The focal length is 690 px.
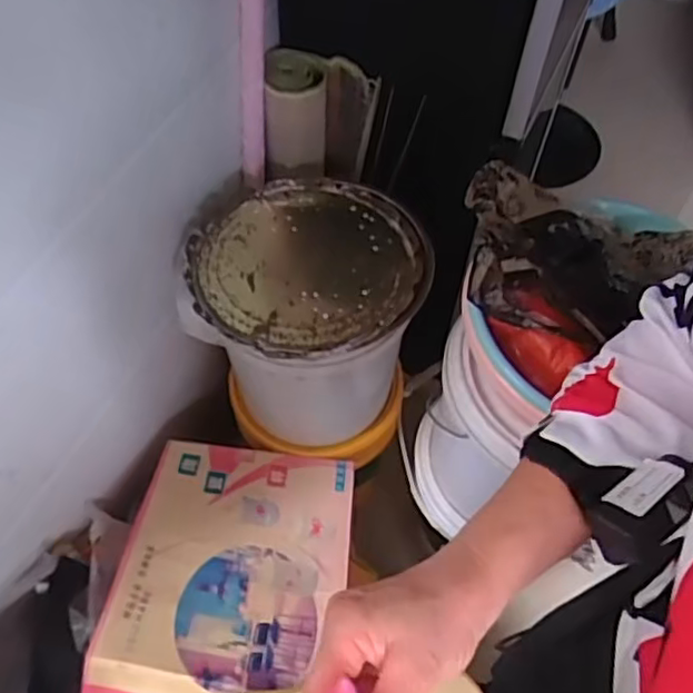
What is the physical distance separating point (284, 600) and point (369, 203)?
0.57 meters

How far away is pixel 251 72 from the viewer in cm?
97.3

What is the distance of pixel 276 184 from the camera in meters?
1.01

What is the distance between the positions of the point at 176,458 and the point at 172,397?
0.13 metres

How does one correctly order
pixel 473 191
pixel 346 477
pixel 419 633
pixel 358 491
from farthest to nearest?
pixel 358 491 → pixel 346 477 → pixel 473 191 → pixel 419 633

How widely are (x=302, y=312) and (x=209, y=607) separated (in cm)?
40.7

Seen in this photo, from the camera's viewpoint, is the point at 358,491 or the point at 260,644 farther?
the point at 358,491

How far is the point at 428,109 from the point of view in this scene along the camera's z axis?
3.526ft

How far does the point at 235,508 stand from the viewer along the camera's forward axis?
1.06 m

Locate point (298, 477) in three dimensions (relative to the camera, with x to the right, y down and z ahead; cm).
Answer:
(-7.7, 20.7, 110.9)

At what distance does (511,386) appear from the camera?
0.78 m

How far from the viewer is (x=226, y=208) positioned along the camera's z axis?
3.236 feet

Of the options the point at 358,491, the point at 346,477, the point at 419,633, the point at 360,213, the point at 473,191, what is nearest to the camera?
the point at 419,633

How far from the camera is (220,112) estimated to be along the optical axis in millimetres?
993

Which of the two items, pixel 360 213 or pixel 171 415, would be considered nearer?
pixel 360 213

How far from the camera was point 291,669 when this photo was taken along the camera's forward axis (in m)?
0.87

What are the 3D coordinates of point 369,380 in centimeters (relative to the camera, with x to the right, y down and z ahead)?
(3.8, 5.7, 116.8)

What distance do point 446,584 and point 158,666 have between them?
0.58 metres

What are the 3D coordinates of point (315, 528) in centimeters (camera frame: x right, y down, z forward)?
(-4.7, 27.1, 104.6)

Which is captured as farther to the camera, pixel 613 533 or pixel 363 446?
pixel 363 446

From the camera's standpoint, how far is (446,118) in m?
1.11

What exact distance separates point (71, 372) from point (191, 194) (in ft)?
1.12

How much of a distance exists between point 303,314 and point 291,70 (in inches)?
15.84
